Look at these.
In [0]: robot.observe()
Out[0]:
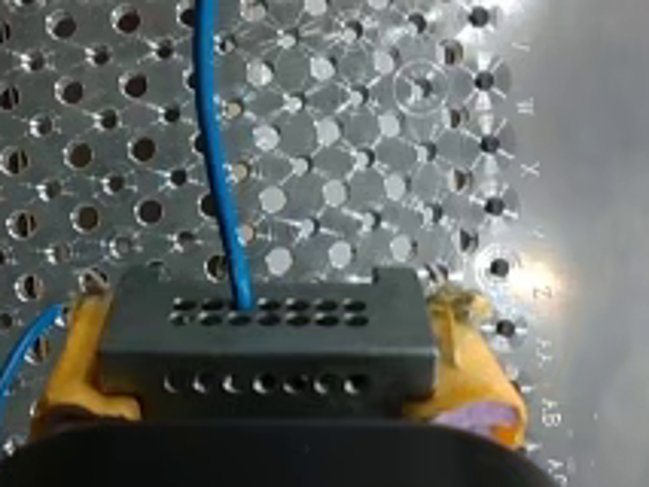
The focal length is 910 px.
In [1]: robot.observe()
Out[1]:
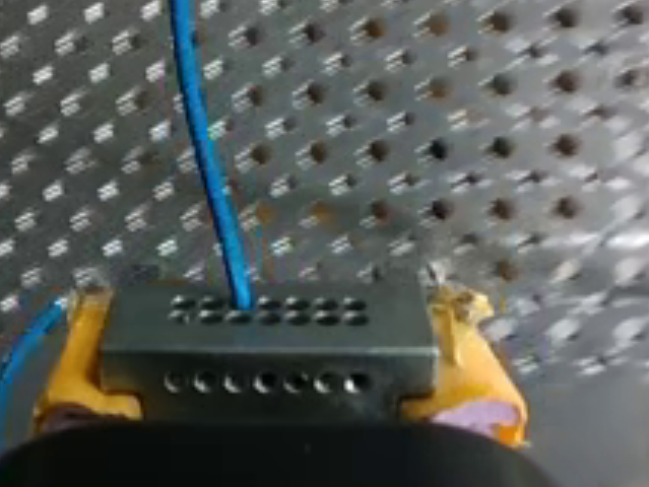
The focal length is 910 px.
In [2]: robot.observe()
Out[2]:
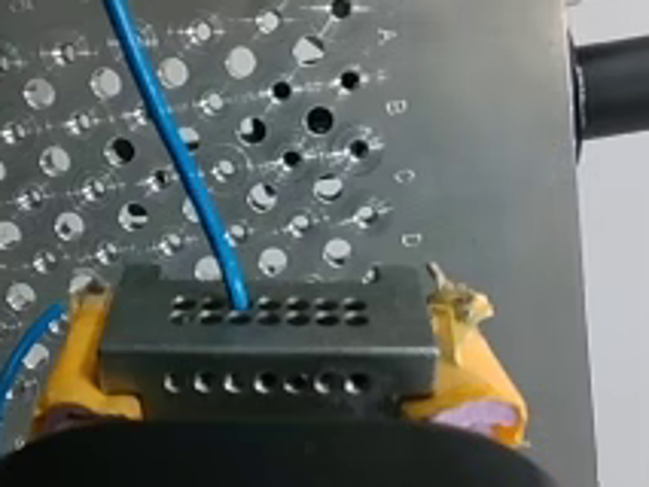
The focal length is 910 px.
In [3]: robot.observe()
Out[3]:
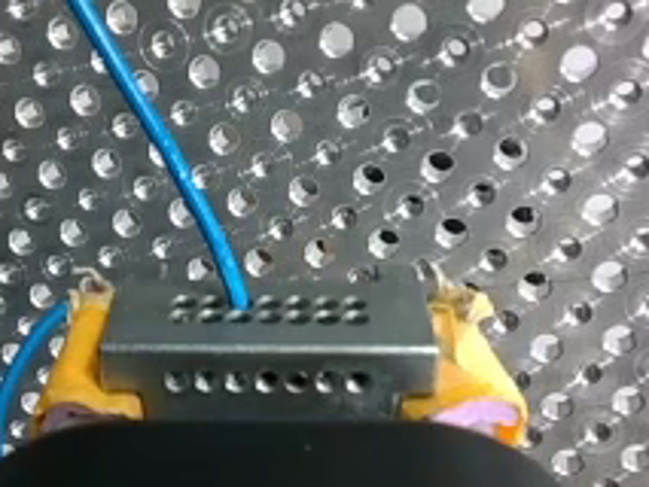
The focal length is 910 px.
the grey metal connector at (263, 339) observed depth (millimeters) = 118
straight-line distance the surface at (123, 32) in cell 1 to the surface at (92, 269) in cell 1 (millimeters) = 82
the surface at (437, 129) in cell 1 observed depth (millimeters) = 300
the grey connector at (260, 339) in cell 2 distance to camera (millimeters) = 119
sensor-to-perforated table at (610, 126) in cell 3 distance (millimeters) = 247
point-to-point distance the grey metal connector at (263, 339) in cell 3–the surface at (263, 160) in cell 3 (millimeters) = 159
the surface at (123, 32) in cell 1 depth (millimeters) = 306
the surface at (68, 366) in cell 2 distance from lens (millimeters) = 119
